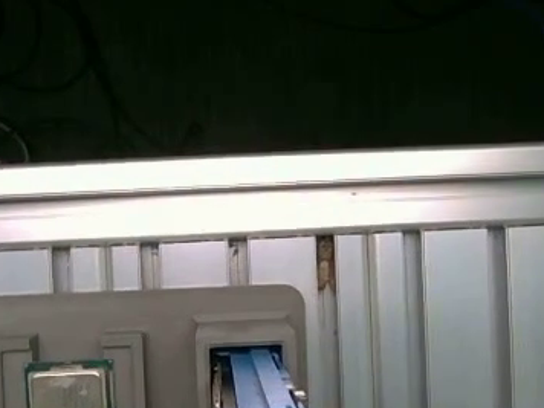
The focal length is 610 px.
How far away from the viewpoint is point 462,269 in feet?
0.92

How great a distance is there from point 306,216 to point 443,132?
36.82 inches

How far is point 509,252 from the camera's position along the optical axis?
0.28 meters

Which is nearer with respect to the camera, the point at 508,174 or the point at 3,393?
the point at 3,393

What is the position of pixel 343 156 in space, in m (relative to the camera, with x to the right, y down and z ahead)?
(0.032, -0.021, 0.279)

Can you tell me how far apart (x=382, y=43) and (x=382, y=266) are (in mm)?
939

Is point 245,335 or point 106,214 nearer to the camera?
point 245,335

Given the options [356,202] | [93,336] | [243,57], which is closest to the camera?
[93,336]

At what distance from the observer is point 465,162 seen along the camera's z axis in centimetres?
28.3

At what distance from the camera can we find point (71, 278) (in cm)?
26.6

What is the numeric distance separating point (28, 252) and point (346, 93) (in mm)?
929

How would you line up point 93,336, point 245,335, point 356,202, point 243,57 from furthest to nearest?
point 243,57
point 356,202
point 93,336
point 245,335

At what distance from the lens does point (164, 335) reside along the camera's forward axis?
259mm

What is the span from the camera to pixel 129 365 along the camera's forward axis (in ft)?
0.82

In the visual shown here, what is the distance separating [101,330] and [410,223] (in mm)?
146

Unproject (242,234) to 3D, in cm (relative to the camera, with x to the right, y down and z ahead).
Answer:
(-1.4, 1.4, 27.4)

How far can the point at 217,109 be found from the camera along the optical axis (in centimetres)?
110.6

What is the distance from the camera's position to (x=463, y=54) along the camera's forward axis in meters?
1.16

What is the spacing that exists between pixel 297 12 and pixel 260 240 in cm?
93.4

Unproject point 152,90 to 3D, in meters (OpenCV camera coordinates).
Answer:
(-0.217, -0.203, 1.097)

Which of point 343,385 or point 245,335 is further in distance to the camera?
point 343,385

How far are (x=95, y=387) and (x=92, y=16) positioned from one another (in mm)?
981

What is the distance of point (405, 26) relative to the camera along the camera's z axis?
1.15 metres
